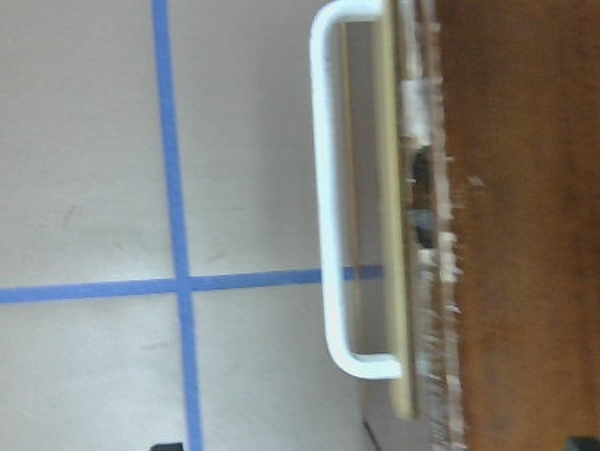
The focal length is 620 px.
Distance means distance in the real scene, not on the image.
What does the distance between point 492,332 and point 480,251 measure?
1.22 inches

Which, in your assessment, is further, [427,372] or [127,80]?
[127,80]

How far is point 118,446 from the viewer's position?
1.416 ft

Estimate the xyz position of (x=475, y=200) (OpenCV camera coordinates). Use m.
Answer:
(0.064, -0.009, 0.222)

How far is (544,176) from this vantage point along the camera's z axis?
0.225m

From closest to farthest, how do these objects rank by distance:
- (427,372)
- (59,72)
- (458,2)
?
1. (458,2)
2. (427,372)
3. (59,72)

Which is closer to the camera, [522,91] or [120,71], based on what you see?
[522,91]

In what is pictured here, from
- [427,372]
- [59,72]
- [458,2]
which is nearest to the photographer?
[458,2]

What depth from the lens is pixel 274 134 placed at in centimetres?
42.7

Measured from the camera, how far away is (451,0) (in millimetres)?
217

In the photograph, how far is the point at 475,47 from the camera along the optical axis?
0.718ft

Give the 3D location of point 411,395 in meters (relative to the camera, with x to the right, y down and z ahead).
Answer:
(0.046, 0.071, 0.255)

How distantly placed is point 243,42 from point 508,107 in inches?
9.59

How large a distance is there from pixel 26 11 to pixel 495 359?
0.362 meters

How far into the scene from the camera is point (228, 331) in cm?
43.4

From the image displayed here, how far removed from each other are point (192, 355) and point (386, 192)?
0.752 feet

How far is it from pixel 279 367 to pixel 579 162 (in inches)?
10.75

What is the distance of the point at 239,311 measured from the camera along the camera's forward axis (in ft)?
1.422

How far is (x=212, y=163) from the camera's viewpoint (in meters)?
0.425

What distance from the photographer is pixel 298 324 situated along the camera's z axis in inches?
17.22

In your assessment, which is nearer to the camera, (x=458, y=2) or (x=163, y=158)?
(x=458, y=2)

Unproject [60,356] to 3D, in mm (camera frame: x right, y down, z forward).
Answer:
(-162, 89, 425)

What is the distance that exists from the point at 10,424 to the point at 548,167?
1.259ft
